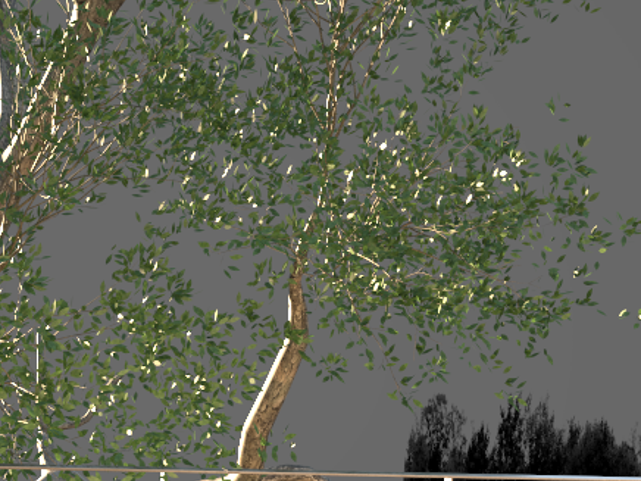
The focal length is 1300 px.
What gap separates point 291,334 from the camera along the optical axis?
8039 mm

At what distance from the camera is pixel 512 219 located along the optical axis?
25.5ft

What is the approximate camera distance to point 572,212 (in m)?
6.66

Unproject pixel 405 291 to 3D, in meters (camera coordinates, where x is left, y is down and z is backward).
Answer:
(-0.46, 0.28, -7.06)

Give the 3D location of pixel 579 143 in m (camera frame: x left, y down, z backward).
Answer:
(-1.51, -0.56, -7.58)

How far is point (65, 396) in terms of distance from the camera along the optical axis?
261 inches

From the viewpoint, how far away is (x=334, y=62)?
8051 millimetres

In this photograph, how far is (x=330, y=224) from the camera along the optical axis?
636cm

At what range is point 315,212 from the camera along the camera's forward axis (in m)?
8.26

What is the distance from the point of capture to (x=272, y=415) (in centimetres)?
967

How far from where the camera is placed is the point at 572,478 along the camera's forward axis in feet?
15.2
